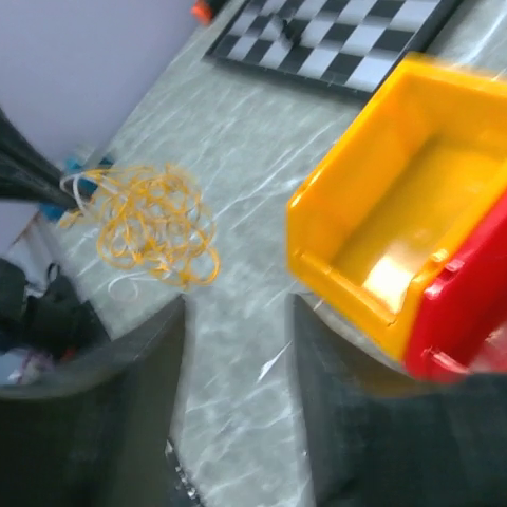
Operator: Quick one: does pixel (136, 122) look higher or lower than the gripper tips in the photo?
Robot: Higher
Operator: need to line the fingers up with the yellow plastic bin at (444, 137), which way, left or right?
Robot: Right
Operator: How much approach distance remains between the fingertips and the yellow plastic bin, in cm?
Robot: 20.9 centimetres
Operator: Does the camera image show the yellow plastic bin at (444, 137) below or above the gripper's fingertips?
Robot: Above
